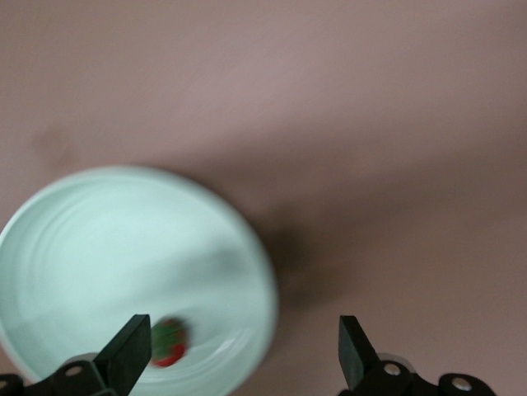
Question: distance from fingertips to the plate at (x=90, y=247), in m? Round it.
Answer: About 0.14 metres from the plate at (x=90, y=247).

